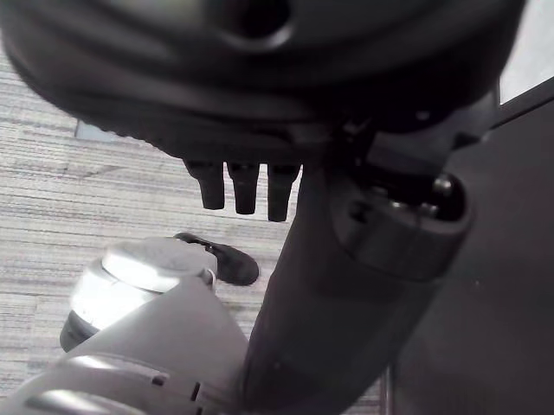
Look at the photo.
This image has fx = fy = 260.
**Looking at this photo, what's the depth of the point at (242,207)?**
15.9 centimetres

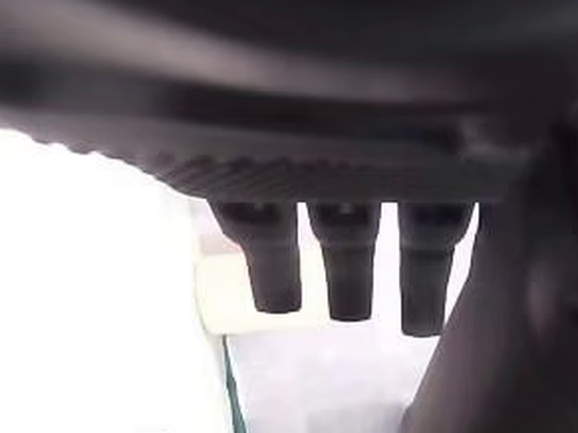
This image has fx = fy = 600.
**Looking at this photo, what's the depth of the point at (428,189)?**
6.5 centimetres

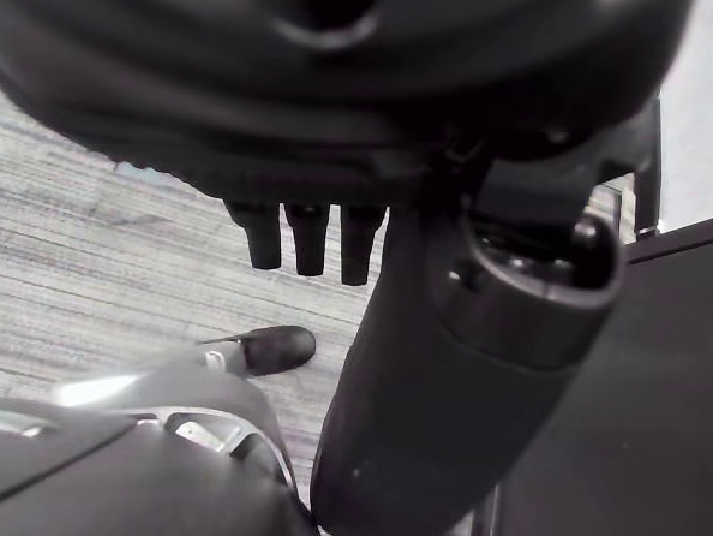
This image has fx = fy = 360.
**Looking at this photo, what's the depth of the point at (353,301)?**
65.4 centimetres

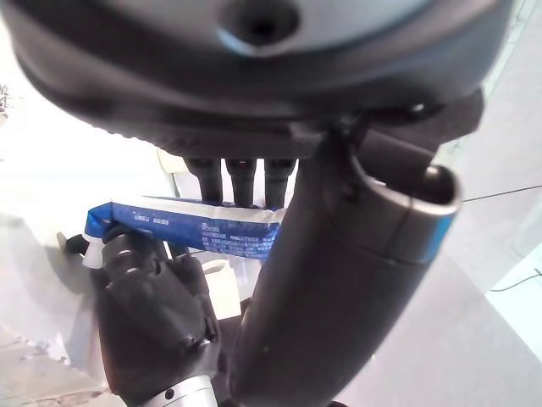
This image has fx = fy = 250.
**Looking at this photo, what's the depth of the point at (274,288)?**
7.3 centimetres

